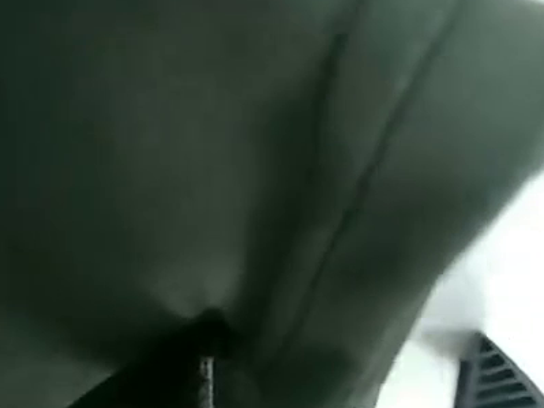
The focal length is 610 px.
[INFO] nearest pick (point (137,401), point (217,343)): point (137,401)
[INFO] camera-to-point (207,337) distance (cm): 12.2
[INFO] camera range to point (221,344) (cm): 12.3
